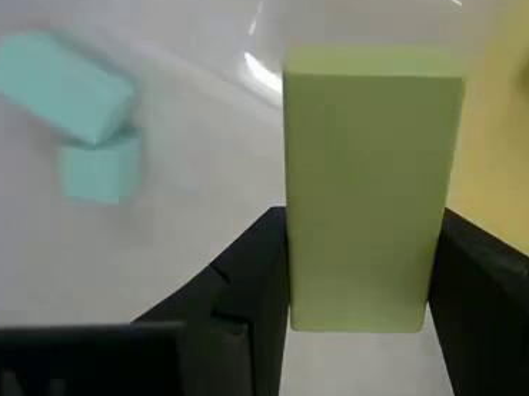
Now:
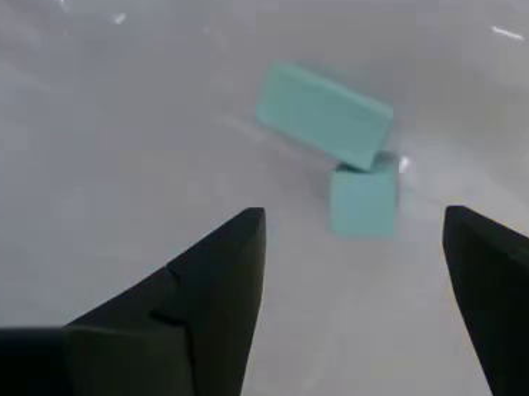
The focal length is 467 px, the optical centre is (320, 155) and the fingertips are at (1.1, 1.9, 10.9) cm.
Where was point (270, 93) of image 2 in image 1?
[6, 65]
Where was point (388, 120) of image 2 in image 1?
[122, 99]
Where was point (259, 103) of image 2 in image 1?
out of view
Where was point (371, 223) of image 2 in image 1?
[103, 190]
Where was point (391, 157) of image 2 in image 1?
[133, 129]
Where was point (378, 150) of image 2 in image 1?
[112, 123]
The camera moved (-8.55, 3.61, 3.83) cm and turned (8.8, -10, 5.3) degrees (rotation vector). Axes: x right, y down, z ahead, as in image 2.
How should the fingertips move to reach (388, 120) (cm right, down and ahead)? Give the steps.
In image 1: (122, 99)
Lens distortion: small
Corrected for the turn = (122, 99) rotated by (-8.8, 10, -5.3) degrees = (212, 186)
Shift in x = 212 − 388 = -176 px
Pixels from centre = 212 − 320 = -108 px
Depth = (focal length × move right − pixels from centre × move ahead) ÷ shift = (467 × (-8.55) − (-108) × 3.83) ÷ (-176) = (-3992.85 − (-413.64)) ÷ (-176) = -3579.21 ÷ (-176) = 20.3 cm
Right of the camera = (x − centre x) × depth ÷ focal length = (388 − 320) × 20.3 ÷ 467 = 3.0 cm
Down from the camera = (y − centre y) × depth ÷ focal length = (120 − 155) × 20.3 ÷ 467 = -1.5 cm
Offset = (right, down, depth) − fingertips = (3.0, -1.5, 20.3) − (1.1, 1.9, 10.9) = (1.9, -3.4, 9.4) cm
Would the fingertips close on that exact spot? no
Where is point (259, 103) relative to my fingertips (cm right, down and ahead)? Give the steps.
In image 1: out of view, so can't triangulate
Depth by eye ≈ 22.1 cm
Right of the camera = (x − centre x) × depth ÷ focal length = (259 − 320) × 22.1 ÷ 467 = -2.9 cm
Down from the camera = (y − centre y) × depth ÷ focal length = (103 − 155) × 22.1 ÷ 467 = -2.5 cm
Offset = (right, down, depth) − fingertips = (-2.9, -2.5, 22.1) − (1.1, 1.9, 10.9) = (-4.0, -4.4, 11.2) cm
Would the fingertips close on that exact spot? no
